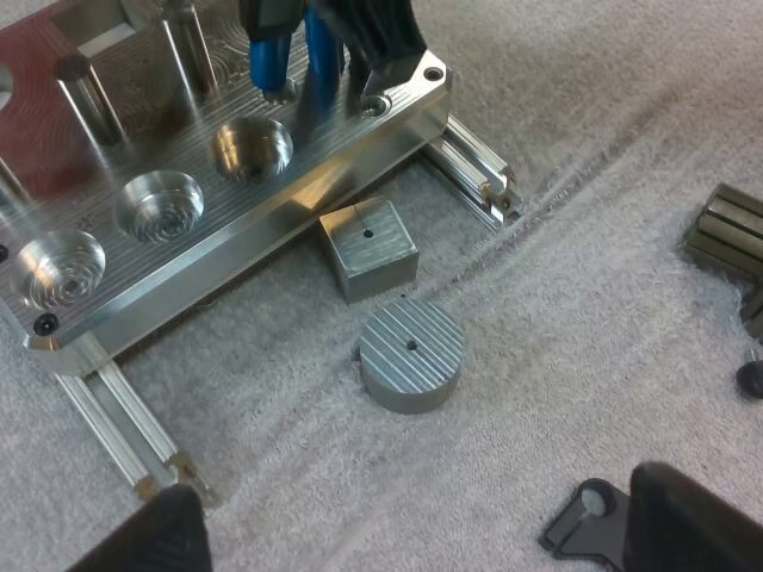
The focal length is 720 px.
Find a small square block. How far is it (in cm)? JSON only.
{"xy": [367, 249], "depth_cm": 36.4}
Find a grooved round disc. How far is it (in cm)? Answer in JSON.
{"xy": [411, 350], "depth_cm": 34.0}
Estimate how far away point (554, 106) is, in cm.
44.7
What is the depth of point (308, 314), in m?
0.38
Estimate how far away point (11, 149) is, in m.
0.35
